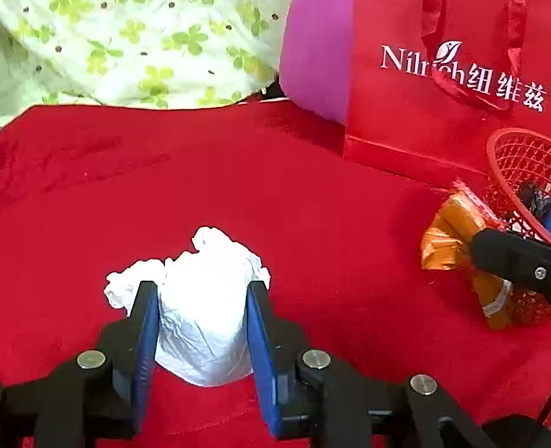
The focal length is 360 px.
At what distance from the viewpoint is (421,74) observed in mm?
454

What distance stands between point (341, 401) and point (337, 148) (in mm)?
577

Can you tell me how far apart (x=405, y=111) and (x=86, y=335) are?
50.9 centimetres

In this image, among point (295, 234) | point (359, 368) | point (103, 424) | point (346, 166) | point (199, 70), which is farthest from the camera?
point (199, 70)

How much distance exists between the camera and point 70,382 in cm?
6.5

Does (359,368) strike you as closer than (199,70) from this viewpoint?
Yes

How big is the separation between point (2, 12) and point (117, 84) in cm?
40.9

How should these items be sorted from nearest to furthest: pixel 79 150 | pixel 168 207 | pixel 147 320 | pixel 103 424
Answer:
pixel 103 424
pixel 147 320
pixel 168 207
pixel 79 150

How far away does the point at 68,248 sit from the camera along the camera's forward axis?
43.4 cm

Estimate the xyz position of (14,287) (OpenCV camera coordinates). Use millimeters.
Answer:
(-328, 90, 371)

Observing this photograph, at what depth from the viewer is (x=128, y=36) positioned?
0.84 metres

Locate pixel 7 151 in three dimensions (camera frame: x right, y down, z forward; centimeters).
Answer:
(-51.6, -13.7, 55.2)

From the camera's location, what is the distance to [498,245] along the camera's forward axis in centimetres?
14.0

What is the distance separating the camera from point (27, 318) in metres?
0.34

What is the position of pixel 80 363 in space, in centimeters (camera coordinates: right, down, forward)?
(-4.4, 3.4, 7.1)

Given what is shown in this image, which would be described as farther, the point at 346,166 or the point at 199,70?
the point at 199,70

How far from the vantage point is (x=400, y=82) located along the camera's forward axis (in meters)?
0.47

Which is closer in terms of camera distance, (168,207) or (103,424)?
(103,424)

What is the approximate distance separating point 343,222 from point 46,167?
0.54 metres

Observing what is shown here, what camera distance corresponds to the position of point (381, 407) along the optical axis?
0.239ft

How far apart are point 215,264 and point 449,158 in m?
0.49

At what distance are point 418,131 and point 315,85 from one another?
0.27 meters

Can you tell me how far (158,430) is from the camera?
0.856ft
